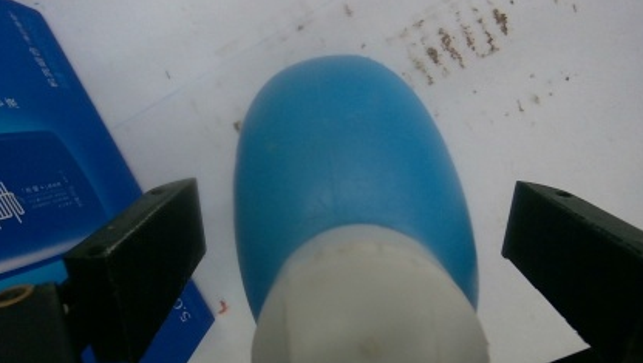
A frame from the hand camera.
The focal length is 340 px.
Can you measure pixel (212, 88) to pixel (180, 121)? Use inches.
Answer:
1.3
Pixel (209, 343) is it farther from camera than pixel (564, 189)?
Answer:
yes
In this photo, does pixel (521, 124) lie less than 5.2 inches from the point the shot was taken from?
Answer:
no
